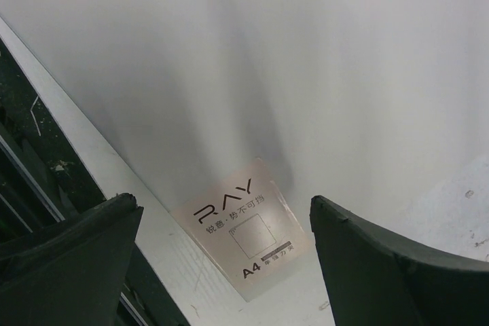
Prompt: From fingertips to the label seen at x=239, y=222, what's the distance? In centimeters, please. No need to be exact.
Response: ~5 centimeters

